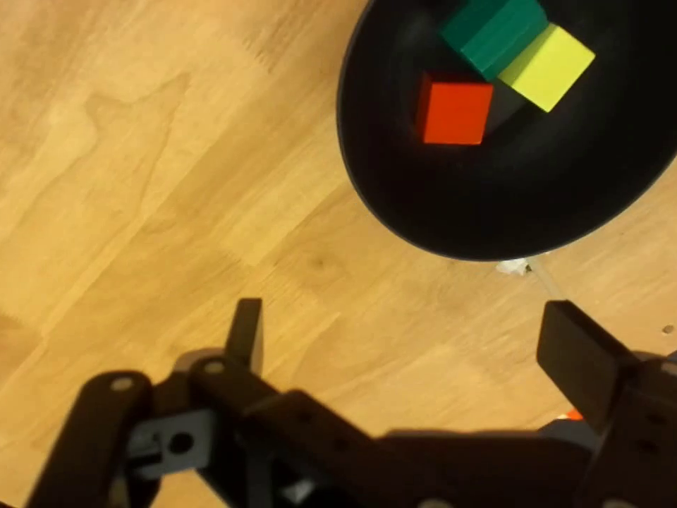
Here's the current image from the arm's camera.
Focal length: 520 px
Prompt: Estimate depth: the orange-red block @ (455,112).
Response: Maybe 283 millimeters.

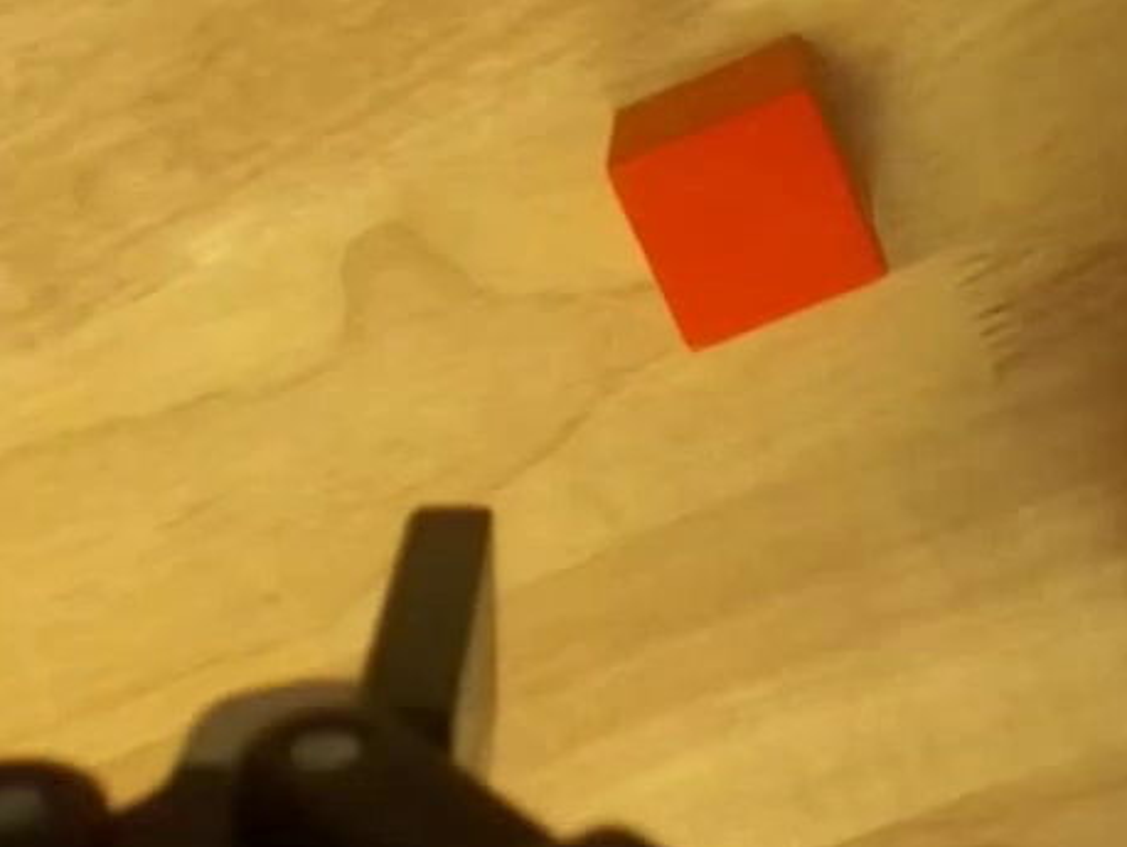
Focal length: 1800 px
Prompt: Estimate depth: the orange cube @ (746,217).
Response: Maybe 265 millimeters.

